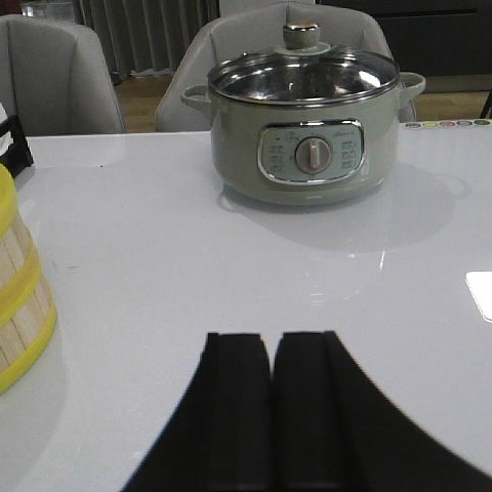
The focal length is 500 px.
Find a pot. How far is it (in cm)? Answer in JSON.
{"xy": [302, 113], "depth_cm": 53.5}
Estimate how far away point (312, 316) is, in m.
0.451
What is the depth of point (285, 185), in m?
0.574
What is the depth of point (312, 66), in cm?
60.3
